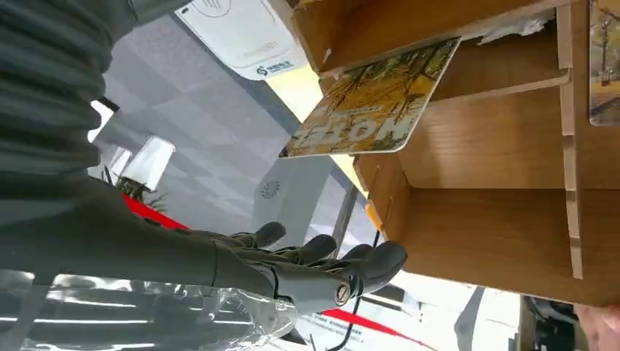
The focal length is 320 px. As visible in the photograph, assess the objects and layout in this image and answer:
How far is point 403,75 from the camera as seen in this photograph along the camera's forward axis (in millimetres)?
116

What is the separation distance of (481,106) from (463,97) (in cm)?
5.2

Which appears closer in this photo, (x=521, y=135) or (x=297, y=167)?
(x=521, y=135)

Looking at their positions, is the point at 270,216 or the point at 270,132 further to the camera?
the point at 270,132

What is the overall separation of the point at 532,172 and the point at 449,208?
0.051 m

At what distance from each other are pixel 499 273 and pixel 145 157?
2.947 m

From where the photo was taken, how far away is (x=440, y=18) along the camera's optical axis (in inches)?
4.85

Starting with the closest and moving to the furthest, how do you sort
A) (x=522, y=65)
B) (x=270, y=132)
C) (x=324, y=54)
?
1. (x=522, y=65)
2. (x=324, y=54)
3. (x=270, y=132)

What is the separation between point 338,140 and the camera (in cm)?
10.6

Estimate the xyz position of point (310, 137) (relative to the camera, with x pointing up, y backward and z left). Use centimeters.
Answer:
(1.5, -11.9, 0.0)

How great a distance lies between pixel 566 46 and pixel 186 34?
161.2 centimetres

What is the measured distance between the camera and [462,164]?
0.652 ft

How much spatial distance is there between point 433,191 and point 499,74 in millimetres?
113

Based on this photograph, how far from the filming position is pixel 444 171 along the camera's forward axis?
209 mm

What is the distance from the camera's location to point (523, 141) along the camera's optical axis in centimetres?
17.0

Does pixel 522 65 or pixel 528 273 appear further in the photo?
pixel 528 273

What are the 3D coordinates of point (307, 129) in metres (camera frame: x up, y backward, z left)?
(0.019, -0.125, 0.001)

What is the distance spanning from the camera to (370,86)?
4.87 inches

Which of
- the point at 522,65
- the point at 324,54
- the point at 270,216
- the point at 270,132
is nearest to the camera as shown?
the point at 522,65

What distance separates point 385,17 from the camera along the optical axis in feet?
0.486

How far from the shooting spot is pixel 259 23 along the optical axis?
20.7 cm

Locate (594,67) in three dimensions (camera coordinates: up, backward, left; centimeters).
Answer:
(4.7, -13.5, -12.2)

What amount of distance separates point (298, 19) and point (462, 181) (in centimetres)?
14.4
